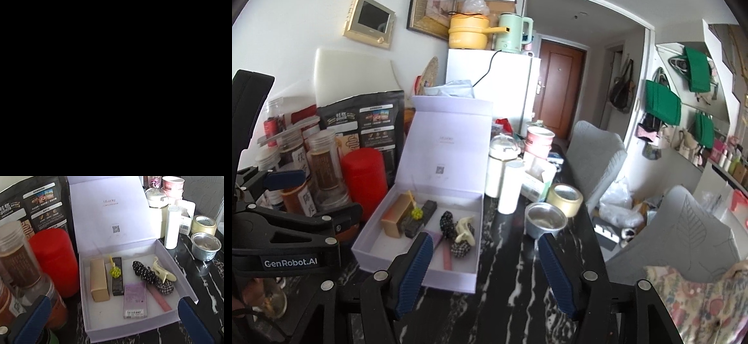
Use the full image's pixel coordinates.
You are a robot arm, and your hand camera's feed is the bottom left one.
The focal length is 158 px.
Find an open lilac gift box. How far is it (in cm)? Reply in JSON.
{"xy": [140, 328], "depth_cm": 27.5}
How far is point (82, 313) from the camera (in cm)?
33.4
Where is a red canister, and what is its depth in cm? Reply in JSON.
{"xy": [53, 260], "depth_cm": 29.2}
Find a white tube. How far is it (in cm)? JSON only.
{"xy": [173, 229], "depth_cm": 44.1}
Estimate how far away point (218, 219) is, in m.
0.582
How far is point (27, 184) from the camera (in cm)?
31.0
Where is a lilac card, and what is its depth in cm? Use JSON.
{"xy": [135, 303], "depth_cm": 32.2}
